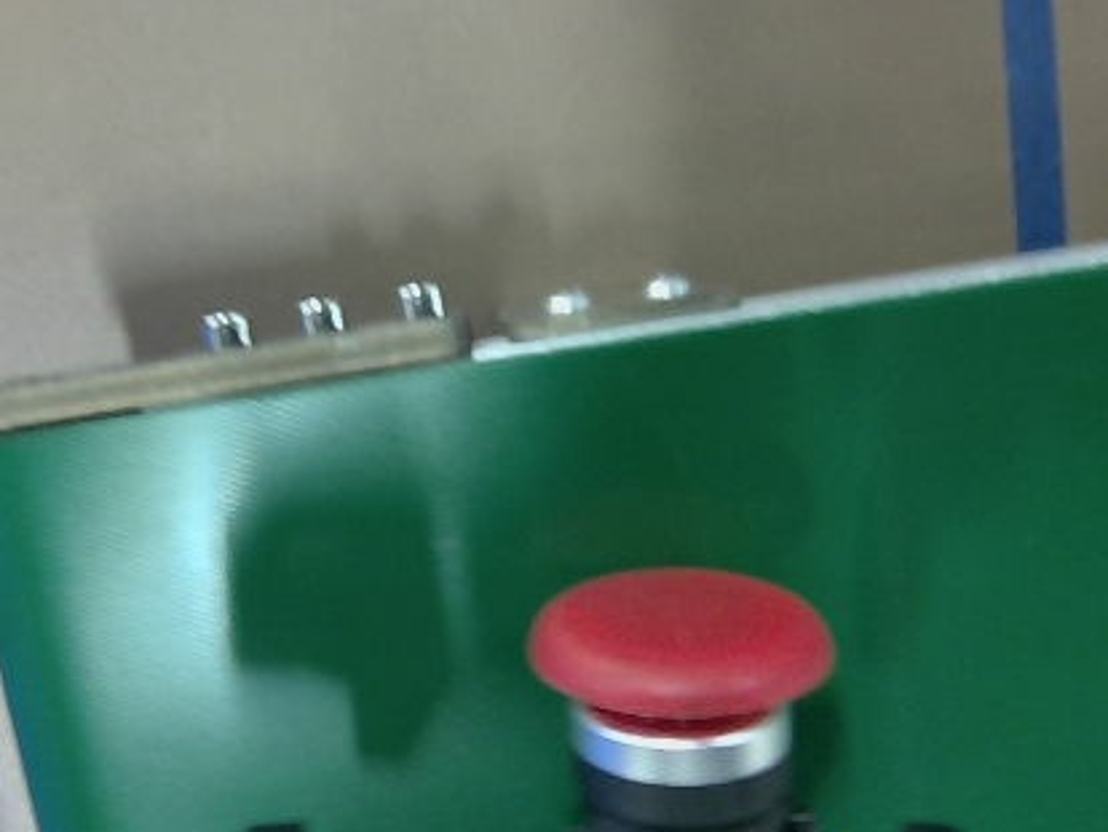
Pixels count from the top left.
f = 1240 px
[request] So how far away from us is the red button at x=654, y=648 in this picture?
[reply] From the lens, the red button at x=654, y=648 is about 7.0 inches away.
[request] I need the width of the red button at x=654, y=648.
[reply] In reality, the red button at x=654, y=648 is 0.9 inches wide.
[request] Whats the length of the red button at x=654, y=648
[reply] Judging from the image, the red button at x=654, y=648 is about 1.8 inches long.
